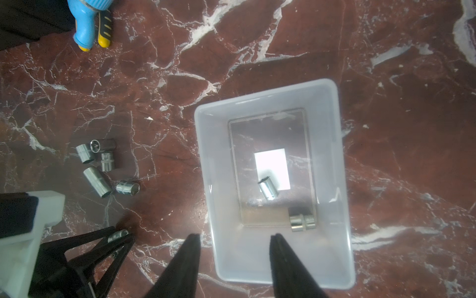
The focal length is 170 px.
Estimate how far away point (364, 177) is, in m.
0.18
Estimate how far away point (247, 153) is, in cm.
20.6
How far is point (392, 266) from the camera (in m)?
0.18
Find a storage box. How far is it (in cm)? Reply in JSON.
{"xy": [339, 154], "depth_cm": 12.0}
